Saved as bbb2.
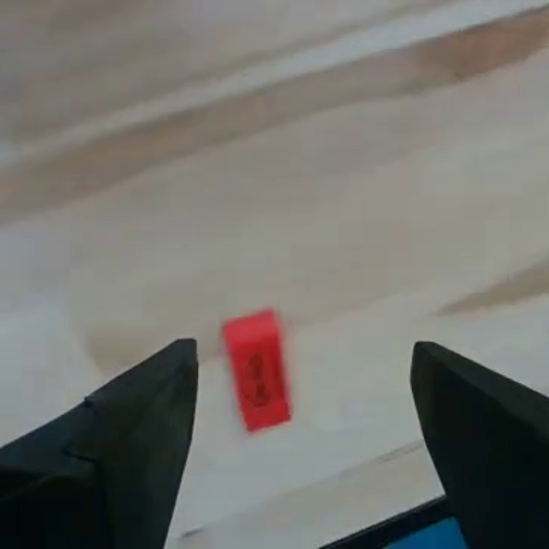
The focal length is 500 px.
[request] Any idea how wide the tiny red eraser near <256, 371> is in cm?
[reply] 2.0 cm
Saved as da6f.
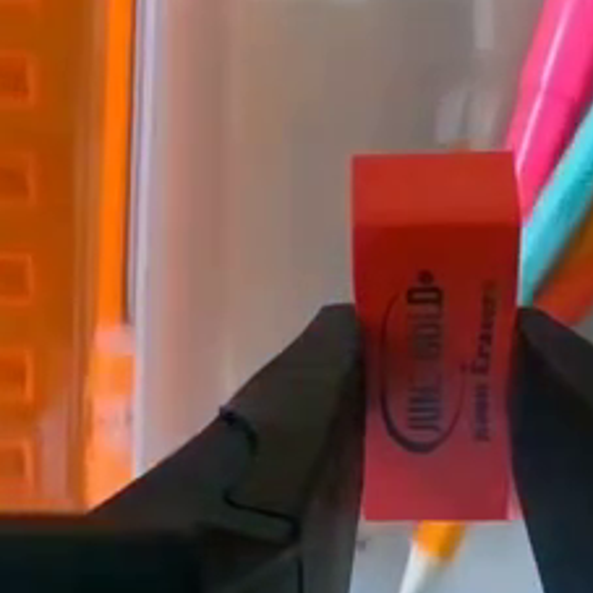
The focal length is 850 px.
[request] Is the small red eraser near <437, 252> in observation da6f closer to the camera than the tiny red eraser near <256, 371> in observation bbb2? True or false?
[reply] True
